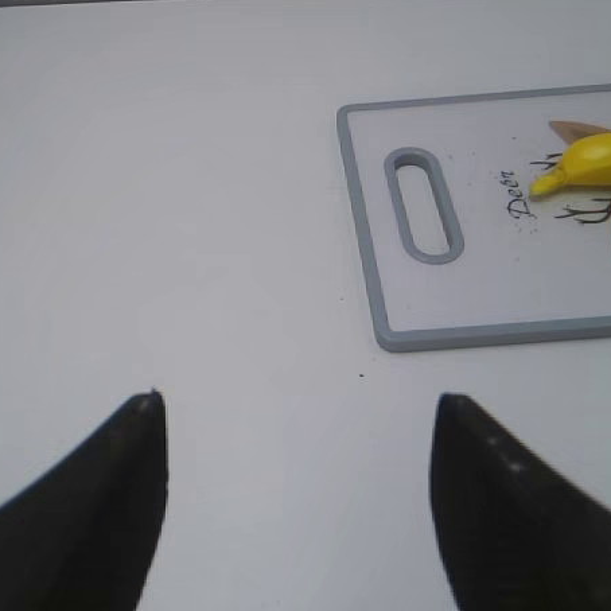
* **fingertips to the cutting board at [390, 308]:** 29 cm
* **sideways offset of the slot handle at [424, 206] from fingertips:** Right 9 cm
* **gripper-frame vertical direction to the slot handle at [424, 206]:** Down
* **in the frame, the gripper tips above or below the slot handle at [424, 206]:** Below
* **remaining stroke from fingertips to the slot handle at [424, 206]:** 35 cm
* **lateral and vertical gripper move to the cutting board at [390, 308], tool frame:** Right 6 cm and down 9 cm
